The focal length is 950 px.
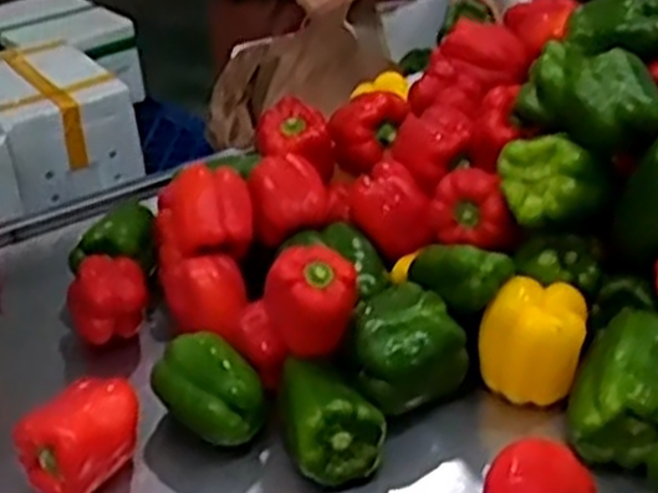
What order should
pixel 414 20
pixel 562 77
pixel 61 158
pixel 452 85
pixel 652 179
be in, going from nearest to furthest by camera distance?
pixel 652 179 < pixel 562 77 < pixel 452 85 < pixel 414 20 < pixel 61 158

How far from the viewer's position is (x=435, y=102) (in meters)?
1.021

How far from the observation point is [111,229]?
3.292ft

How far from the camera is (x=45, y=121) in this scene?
2338 millimetres

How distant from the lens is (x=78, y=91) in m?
2.397

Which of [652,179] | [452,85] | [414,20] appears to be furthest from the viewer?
[414,20]

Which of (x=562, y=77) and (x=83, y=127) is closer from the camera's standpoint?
(x=562, y=77)

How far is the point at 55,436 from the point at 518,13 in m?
0.771

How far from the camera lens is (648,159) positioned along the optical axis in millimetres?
808

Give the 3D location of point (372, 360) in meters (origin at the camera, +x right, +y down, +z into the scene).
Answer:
(0.038, 0.099, 0.828)

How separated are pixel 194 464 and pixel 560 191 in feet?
1.292

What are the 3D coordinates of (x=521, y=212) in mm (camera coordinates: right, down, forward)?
(172, -31, 853)

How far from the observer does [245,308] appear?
89.0cm

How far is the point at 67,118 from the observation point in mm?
2380

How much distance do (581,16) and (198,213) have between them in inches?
17.65

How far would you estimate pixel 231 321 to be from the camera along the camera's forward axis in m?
0.885

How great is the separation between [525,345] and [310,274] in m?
0.201

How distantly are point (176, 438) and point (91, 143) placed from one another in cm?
173.1

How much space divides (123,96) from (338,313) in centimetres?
180.8

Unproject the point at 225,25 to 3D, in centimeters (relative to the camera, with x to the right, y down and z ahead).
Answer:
(-18.8, -40.3, 173.2)

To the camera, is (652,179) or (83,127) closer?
(652,179)

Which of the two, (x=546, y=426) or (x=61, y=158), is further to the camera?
(x=61, y=158)

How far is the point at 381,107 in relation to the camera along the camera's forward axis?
102.2cm
